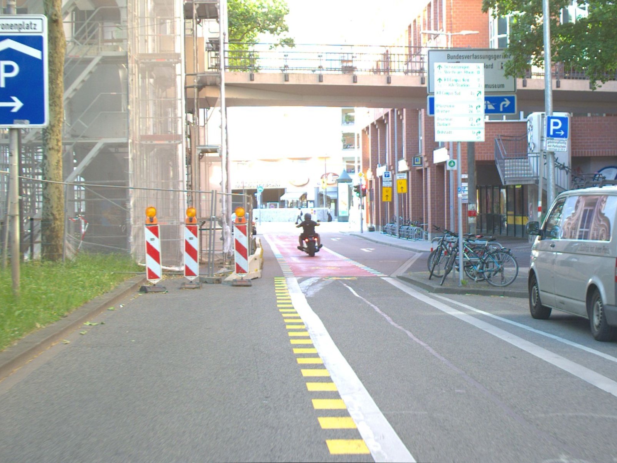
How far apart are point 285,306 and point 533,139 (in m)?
37.0

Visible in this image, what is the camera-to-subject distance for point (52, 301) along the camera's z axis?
17.4 meters

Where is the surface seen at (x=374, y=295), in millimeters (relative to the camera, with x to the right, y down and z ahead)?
(1236, 1182, 24613)

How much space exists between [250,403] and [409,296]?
13.8 metres

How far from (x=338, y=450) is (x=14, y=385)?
4.09m

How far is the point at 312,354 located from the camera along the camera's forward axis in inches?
564

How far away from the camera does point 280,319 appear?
1882 cm

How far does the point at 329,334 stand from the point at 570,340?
296 centimetres

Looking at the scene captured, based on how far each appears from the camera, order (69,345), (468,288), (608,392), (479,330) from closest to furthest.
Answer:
(608,392) → (69,345) → (479,330) → (468,288)

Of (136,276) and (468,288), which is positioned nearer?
(468,288)

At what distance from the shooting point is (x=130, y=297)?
22635 millimetres

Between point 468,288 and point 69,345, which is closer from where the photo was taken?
point 69,345

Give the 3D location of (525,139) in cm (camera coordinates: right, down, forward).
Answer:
(929, -390, 5661)

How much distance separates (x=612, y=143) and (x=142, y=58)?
28.4 meters

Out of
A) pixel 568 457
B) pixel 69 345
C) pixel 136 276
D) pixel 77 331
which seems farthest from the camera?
pixel 136 276

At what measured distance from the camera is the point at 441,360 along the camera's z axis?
1372 cm

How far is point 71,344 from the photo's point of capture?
49.4ft

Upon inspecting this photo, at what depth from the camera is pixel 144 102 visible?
102 feet

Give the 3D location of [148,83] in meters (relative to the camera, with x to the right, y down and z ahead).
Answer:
(-3.82, -3.51, 31.60)

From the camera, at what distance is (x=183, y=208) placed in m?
32.2

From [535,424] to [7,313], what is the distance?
713 centimetres

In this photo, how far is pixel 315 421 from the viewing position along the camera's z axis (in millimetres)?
9736

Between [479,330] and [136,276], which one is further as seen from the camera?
[136,276]
